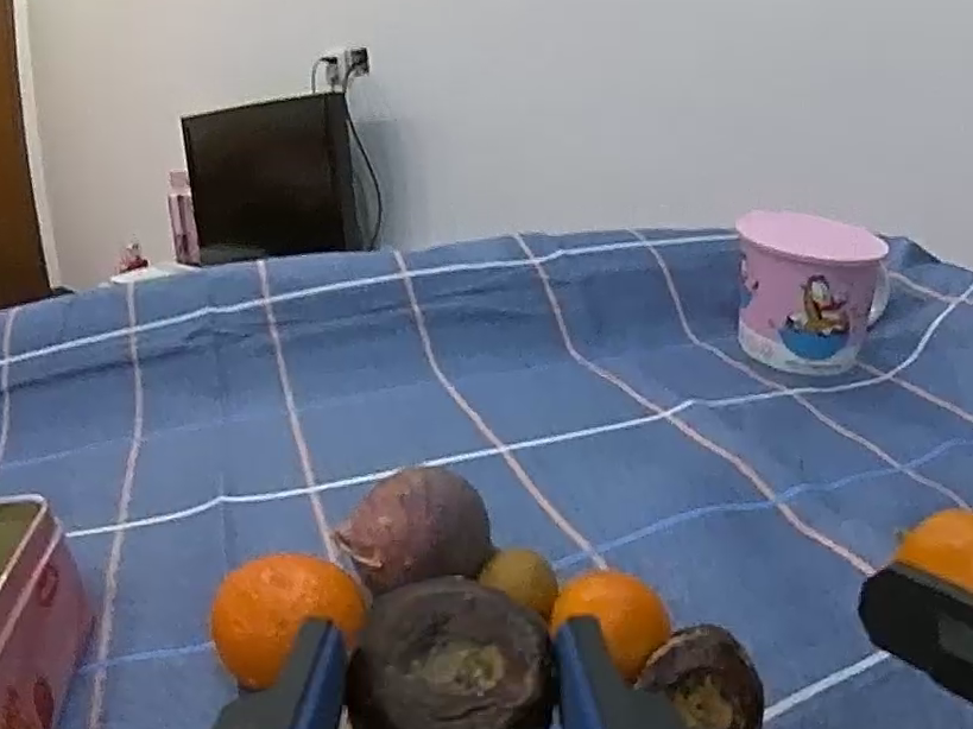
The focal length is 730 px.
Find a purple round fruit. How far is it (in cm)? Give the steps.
Pixel: (416, 530)
Endpoints: (335, 543), (489, 515)
Size in the image = sqrt((489 - 335)**2 + (543 - 515)**2) = 157 px
Physical size ~ 5.0 cm
Depth = focal length * physical size / size in the image = 730 * 5.0 / 157 = 23.2 cm
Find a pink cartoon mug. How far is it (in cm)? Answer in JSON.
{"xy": [808, 308], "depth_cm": 38.9}
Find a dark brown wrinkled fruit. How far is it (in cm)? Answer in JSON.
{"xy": [452, 684], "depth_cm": 11.2}
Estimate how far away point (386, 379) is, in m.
0.420
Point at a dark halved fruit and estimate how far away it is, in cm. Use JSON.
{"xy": [707, 688], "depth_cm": 16.7}
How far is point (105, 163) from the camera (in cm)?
291.6
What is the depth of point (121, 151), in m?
2.738
